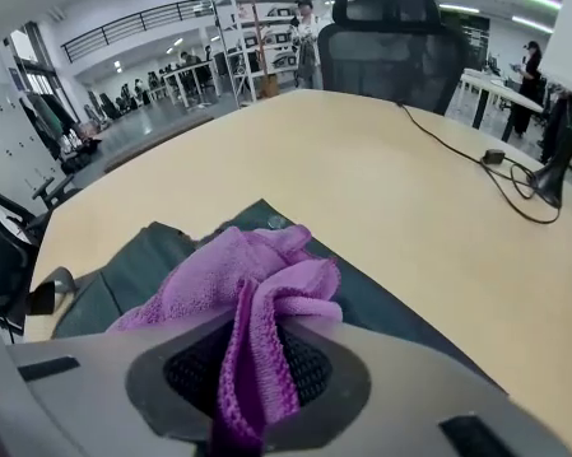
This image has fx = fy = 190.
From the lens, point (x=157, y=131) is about 2.420 m away.
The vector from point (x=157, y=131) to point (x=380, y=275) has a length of 3.460 m.
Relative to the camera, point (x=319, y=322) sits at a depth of 0.089 m.
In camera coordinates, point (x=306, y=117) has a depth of 0.453 m.
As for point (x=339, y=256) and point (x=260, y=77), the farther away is point (x=260, y=77).
